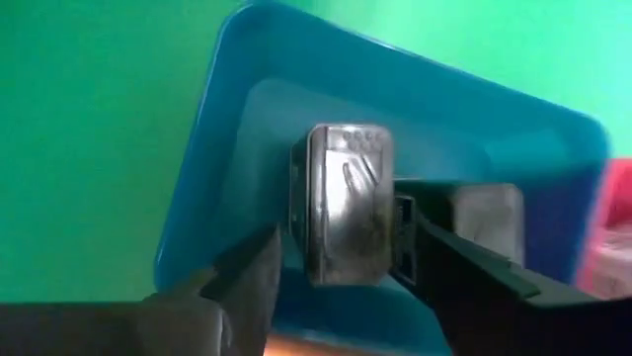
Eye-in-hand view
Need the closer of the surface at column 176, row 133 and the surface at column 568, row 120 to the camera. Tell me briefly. The surface at column 568, row 120, it seems.
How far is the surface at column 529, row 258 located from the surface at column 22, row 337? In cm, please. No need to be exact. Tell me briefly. Around 21 centimetres.
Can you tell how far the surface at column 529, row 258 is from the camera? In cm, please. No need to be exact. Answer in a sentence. That's 18 centimetres.
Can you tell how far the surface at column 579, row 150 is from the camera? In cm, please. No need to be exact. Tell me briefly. Somewhere near 16 centimetres.
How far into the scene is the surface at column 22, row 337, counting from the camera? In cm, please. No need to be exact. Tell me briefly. Somewhere near 4 centimetres.
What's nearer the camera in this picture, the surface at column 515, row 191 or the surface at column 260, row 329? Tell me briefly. The surface at column 260, row 329.
